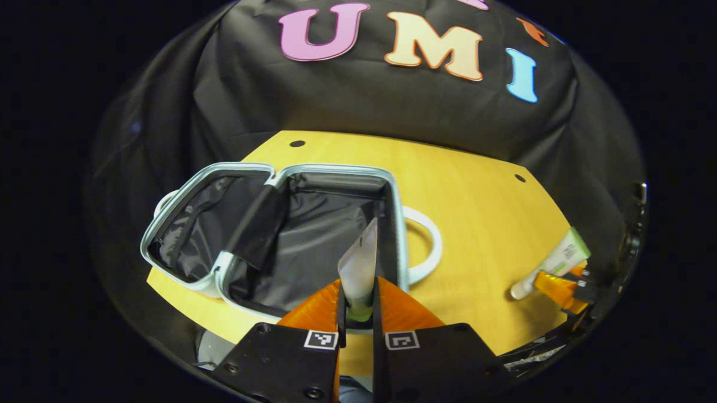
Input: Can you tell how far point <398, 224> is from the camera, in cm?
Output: 26.0 cm
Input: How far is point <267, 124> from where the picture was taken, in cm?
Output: 64.1 cm
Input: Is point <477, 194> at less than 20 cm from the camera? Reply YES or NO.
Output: NO
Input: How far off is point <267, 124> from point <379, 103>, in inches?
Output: 17.4 in
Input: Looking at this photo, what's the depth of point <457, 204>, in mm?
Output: 399 mm
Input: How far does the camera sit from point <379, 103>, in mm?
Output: 549 mm
